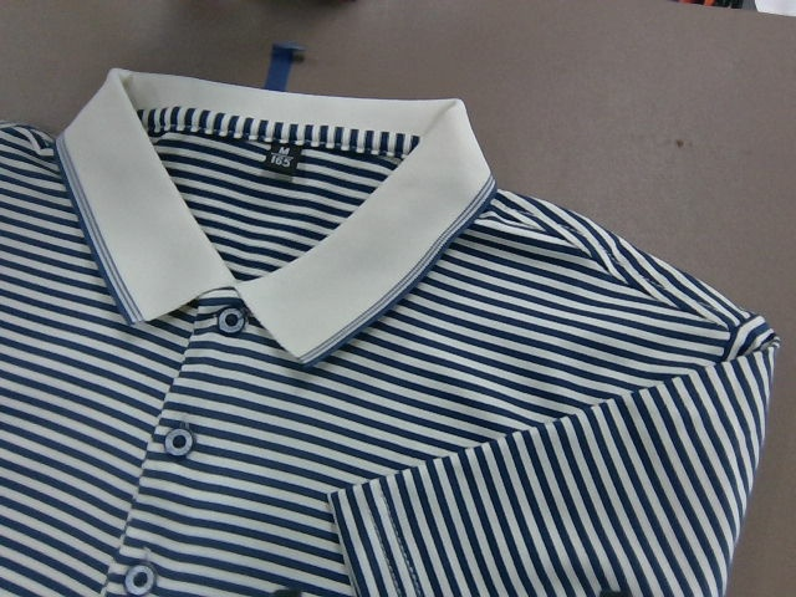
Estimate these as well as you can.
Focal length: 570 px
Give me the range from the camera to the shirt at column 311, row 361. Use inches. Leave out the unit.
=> 8.6
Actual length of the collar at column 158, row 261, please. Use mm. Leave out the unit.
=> 159
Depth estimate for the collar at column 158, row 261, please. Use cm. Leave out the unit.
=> 23.6
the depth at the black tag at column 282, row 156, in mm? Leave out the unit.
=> 251
